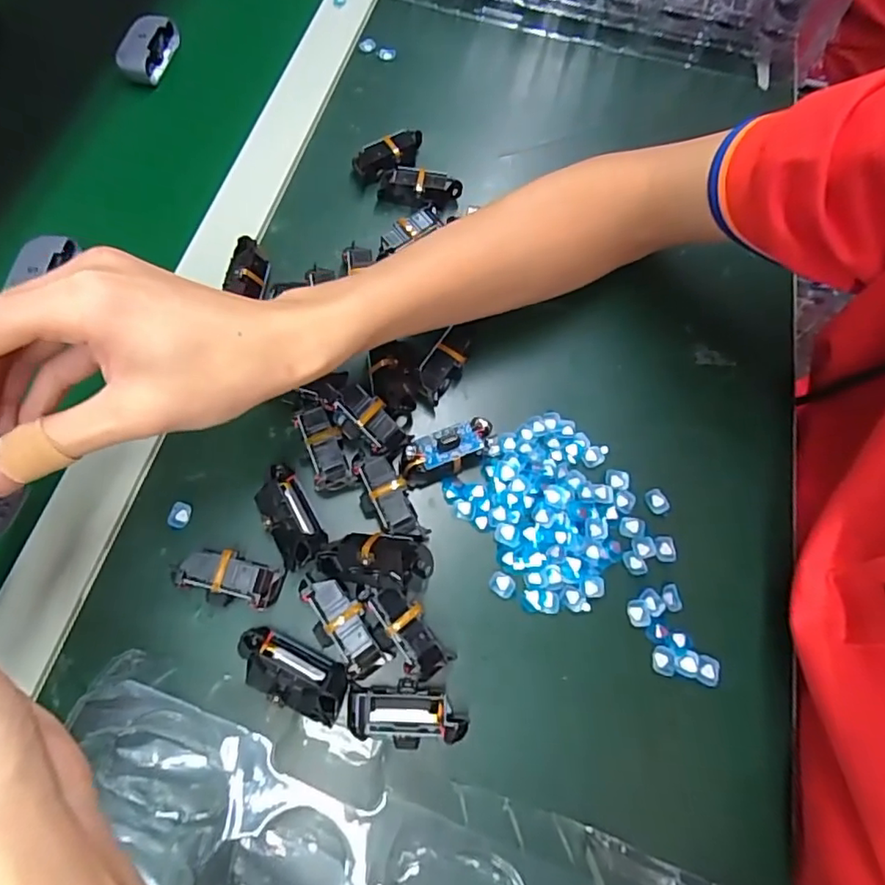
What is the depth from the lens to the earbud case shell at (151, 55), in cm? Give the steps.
Opposite edges: (165, 16), (129, 81)
Actual size across the line of sight ≈ 5.8 cm
Size in the image = sqrt((165 - 129)^2 + (81 - 16)^2) = 74 px
Focal length ≈ 580 px
Depth = focal length * actual size / size in the image = 580 * 5.8 / 74 = 45.5 cm
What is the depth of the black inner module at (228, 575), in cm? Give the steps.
Opposite edges: (184, 559), (277, 599)
Actual size across the line of sight ≈ 5.1 cm
Size in the image = sqrt((277 - 184)^2 + (599 - 559)^2) = 101 px
Depth = focal length * actual size / size in the image = 580 * 5.1 / 101 = 29.3 cm
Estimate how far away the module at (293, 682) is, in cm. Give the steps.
Opposite edges: (238, 646), (344, 700)
Actual size across the line of sight ≈ 5.5 cm
Size in the image = sqrt((344 - 238)^2 + (700 - 646)^2) = 119 px
Depth = focal length * actual size / size in the image = 580 * 5.5 / 119 = 26.8 cm
